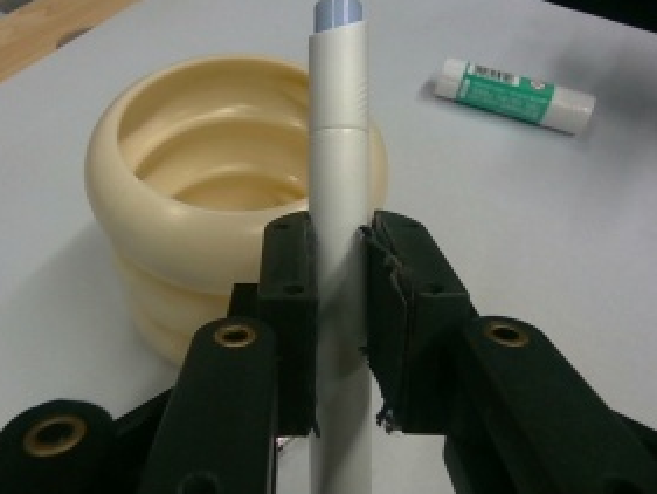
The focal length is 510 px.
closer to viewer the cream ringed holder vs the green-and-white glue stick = cream ringed holder
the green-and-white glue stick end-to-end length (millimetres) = 99
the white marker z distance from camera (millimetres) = 92
